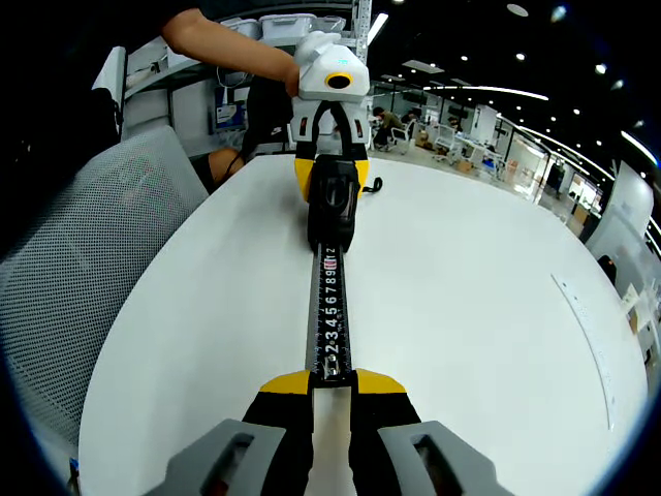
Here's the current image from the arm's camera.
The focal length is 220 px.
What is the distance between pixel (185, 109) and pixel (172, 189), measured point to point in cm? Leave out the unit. 234.8
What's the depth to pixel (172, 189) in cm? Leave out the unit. 26.2
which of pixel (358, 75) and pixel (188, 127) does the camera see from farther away pixel (188, 127)
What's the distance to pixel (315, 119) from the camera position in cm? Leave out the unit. 21.7
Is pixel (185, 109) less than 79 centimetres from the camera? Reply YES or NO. NO
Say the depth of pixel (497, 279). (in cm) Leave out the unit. 21.0
